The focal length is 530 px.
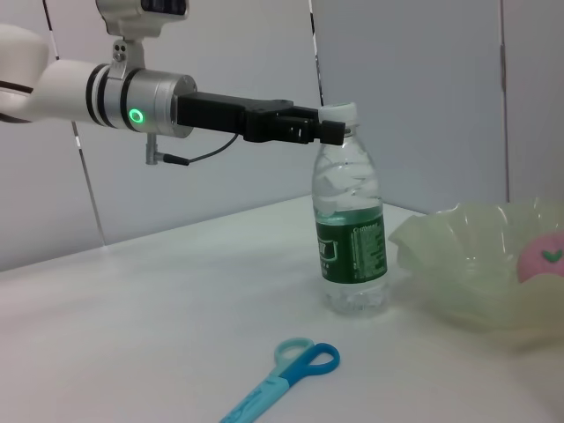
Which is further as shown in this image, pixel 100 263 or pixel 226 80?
pixel 226 80

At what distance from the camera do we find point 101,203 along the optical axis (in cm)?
81.7

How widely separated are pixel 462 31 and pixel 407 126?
0.156 meters

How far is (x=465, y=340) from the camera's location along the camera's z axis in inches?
16.14

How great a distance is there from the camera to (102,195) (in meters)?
0.815

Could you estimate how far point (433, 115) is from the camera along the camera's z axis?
2.219ft

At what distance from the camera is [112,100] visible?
46.7 centimetres

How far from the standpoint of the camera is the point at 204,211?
0.881 m

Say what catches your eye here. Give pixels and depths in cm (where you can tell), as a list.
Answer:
- pale green fruit plate (458, 273)
- clear bottle (351, 238)
- pink peach (542, 250): 44.8 cm

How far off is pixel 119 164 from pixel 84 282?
0.222 meters

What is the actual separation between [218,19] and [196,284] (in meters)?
0.437

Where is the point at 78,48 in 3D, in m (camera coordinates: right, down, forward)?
(-0.295, -0.231, 0.761)

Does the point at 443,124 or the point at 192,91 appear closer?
the point at 192,91

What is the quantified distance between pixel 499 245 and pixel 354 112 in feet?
0.708

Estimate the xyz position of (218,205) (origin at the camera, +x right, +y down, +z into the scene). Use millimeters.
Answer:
(-115, -11, 889)

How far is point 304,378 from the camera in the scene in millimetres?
390

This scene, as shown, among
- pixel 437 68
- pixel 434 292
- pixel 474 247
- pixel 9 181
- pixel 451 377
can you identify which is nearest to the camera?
pixel 451 377

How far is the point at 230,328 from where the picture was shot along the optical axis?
48.6 centimetres
